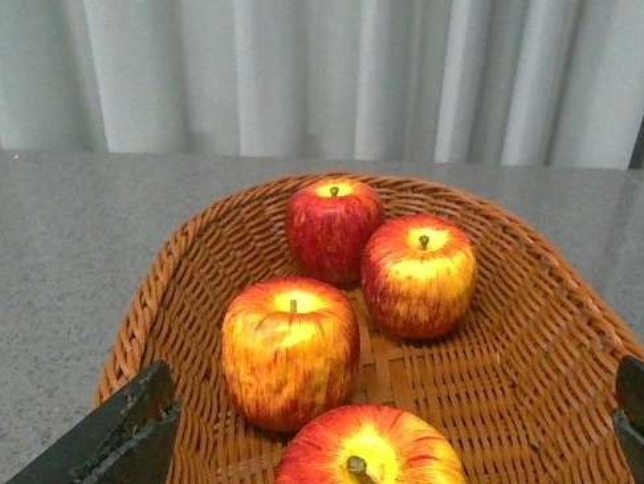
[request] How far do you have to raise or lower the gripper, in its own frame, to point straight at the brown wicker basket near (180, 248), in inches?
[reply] Down 3.5 in
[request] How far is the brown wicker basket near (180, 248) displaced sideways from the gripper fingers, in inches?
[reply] Left 4.1 in
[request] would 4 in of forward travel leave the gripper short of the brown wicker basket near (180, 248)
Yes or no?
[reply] Yes
